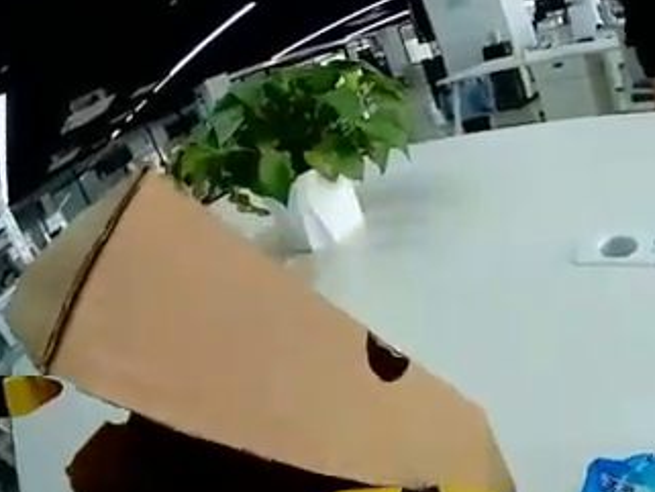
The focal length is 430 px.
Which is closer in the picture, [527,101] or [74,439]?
[74,439]

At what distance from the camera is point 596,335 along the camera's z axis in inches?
10.93

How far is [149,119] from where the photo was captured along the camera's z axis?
617.5 cm

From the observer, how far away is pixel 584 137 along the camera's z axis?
27.58 inches

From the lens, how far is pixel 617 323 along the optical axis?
0.277 meters

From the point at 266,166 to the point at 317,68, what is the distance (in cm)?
18.3

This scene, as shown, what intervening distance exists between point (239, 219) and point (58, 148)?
19.663 feet

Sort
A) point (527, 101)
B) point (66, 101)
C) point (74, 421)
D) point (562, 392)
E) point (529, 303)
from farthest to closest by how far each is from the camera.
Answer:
1. point (66, 101)
2. point (527, 101)
3. point (74, 421)
4. point (529, 303)
5. point (562, 392)

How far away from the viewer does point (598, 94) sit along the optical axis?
2516 mm

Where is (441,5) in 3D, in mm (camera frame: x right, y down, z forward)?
(1321, -3186, 4873)

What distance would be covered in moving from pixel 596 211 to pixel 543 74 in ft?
9.255

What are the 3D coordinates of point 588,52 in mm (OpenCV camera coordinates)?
(1708, -1401, 2360)

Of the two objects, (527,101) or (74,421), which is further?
(527,101)

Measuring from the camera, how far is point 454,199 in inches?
26.26

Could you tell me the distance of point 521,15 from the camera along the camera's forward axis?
4.645 meters

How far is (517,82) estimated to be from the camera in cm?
380.0

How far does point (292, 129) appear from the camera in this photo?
1.990 ft

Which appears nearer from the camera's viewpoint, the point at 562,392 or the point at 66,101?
the point at 562,392

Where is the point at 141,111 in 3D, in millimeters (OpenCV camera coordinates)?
(-2964, -2090, 6079)

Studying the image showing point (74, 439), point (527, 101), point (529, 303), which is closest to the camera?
point (529, 303)

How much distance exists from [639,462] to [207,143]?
0.670 metres

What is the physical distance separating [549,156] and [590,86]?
2463 mm

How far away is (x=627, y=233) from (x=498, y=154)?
1.518ft
